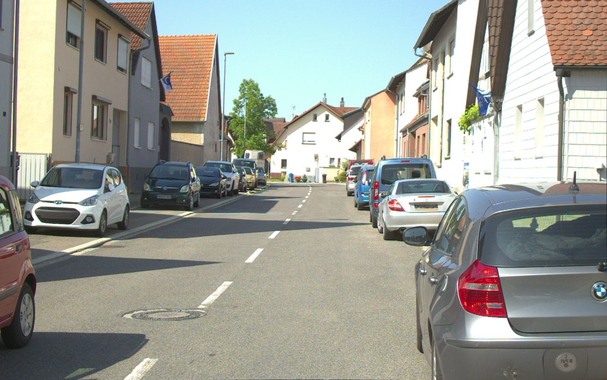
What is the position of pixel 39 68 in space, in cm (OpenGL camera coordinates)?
(-821, 365, -3391)

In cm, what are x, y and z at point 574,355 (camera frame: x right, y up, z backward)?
(140, -86, -557)

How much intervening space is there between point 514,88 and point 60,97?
1481cm

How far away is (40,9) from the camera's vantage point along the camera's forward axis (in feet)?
111

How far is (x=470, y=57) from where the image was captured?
37214 millimetres

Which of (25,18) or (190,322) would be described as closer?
(190,322)

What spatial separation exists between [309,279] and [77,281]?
3180 mm

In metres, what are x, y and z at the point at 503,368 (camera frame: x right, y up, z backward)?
(1.06, -0.94, -5.66)

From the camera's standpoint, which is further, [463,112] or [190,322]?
[463,112]

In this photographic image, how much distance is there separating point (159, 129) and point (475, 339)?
47830 millimetres

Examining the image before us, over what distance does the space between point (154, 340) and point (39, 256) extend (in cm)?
128

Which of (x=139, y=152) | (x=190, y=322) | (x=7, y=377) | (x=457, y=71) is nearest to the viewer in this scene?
(x=7, y=377)

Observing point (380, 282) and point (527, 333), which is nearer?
point (527, 333)

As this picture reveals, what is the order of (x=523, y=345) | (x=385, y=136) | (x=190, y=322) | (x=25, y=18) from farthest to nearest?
(x=385, y=136), (x=25, y=18), (x=190, y=322), (x=523, y=345)

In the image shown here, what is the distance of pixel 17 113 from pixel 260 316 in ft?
63.8

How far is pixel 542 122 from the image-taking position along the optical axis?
22.3m

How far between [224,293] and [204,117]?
62731 millimetres

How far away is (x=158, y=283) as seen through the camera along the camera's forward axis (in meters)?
14.4

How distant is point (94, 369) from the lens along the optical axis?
331 inches

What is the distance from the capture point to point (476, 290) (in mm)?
5806

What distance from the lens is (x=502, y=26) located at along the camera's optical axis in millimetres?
28598

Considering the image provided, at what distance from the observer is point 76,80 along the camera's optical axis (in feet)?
116

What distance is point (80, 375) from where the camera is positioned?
26.8 ft
